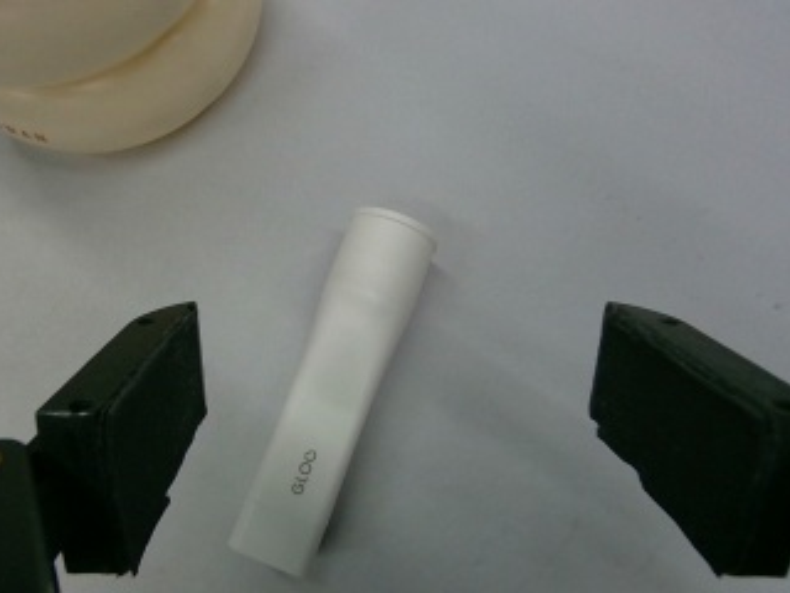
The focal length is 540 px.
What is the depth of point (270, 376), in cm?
15.1
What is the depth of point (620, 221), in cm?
15.4
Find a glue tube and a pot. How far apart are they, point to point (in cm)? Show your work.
Glue tube: pixel (341, 381), depth: about 13.9 cm
Pot: pixel (60, 67), depth: about 13.3 cm
Difference in the image plane: about 10.6 cm
Depth difference = 13.9 - 13.3 = 0.6 cm
Total distance = sqrt(difference in the image plane^2 + depth difference^2) = sqrt(10.6^2 + 0.6^2) = 10.6 cm
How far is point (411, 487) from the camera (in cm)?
13.9
